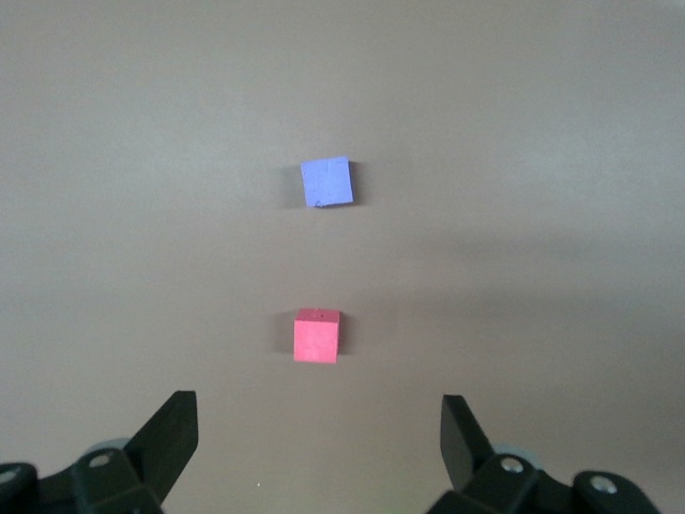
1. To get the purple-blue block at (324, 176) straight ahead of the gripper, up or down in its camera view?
up
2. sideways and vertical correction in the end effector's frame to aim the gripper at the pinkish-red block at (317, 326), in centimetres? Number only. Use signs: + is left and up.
(3.0, -6.2)
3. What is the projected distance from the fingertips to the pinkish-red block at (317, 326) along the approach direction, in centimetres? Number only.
40.5
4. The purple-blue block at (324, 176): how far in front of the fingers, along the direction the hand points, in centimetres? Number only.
38.8
